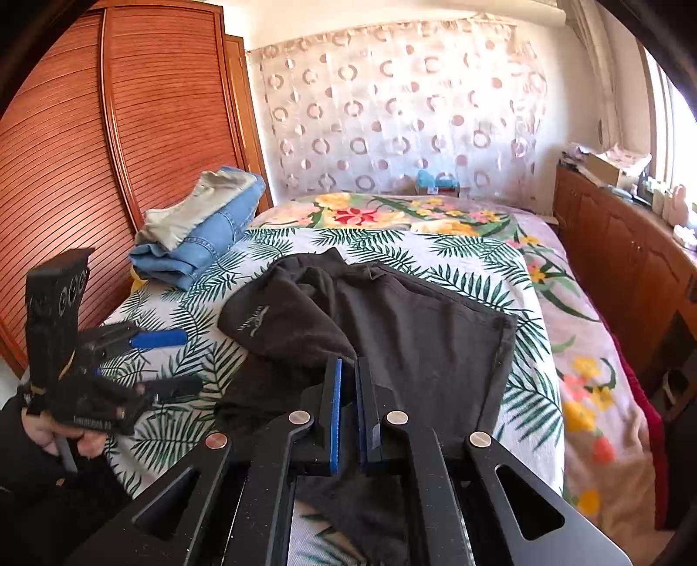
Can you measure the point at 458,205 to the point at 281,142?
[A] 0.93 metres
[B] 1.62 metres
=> [B] 1.62 metres
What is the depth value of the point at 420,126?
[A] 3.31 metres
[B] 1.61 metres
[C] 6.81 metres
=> [B] 1.61 metres
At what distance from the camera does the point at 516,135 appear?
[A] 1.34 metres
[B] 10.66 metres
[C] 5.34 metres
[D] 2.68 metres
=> [A] 1.34 metres
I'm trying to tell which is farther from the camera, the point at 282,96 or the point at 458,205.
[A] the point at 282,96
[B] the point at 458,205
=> [A] the point at 282,96
